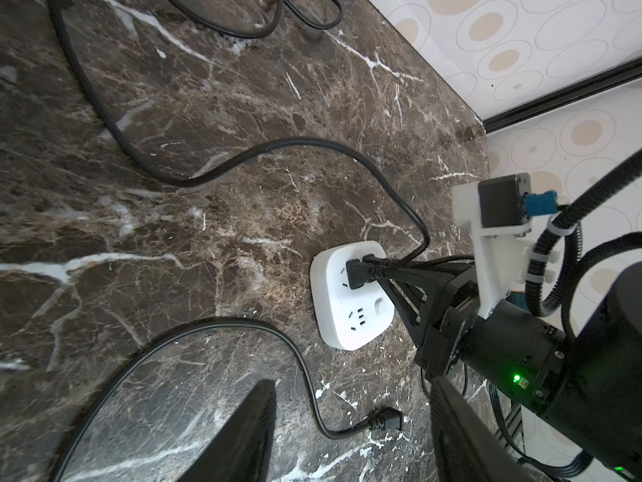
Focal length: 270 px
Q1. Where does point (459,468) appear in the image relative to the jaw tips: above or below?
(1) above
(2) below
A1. 2

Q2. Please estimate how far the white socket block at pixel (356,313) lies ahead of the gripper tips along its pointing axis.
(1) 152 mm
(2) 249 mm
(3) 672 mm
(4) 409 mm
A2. 1

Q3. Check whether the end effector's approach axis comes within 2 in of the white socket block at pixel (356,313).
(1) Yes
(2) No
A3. 2

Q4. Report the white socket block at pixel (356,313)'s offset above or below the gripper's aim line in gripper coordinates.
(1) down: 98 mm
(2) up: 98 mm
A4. 1

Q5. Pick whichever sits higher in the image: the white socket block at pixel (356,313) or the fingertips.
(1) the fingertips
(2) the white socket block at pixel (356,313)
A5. 2

